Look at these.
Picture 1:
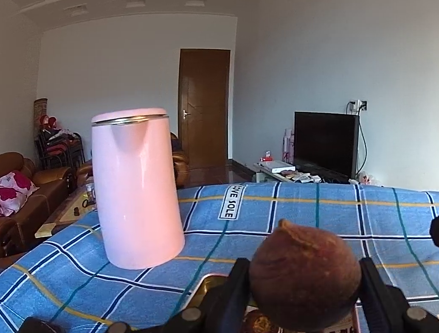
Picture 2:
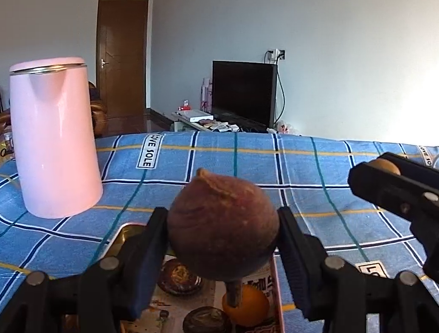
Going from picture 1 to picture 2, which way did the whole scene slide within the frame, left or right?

left

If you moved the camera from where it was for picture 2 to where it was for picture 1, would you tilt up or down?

up

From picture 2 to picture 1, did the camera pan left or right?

left

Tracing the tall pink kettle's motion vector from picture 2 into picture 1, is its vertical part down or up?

down

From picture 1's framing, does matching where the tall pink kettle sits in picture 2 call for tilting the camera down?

yes

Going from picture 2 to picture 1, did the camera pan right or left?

left

